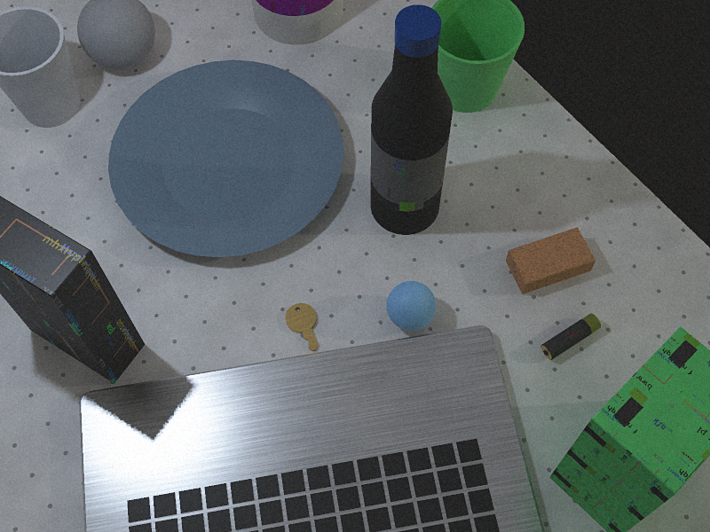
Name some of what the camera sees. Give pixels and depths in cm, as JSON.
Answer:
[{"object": "bottle", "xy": [410, 128], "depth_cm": 65.6}]

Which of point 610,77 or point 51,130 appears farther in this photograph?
point 610,77

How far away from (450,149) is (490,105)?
0.202ft

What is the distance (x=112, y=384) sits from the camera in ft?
2.394

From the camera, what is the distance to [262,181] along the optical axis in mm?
809

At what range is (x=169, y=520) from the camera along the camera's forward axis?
2.192 ft

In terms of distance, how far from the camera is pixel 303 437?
2.284 feet

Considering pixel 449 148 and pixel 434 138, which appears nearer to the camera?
pixel 434 138

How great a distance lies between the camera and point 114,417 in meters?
0.705

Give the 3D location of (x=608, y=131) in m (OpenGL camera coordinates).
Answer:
(0.510, 0.271, -1.853)

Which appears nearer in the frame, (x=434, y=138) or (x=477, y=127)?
(x=434, y=138)

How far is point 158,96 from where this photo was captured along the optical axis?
32.95 inches

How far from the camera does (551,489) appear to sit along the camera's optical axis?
2.257 ft

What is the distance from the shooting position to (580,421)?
2.335 feet

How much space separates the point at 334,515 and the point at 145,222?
292 millimetres

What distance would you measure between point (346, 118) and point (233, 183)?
0.122 metres

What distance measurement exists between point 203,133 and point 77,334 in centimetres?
26.1

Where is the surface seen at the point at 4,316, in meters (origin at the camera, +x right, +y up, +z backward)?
(-0.288, -0.042, -0.757)
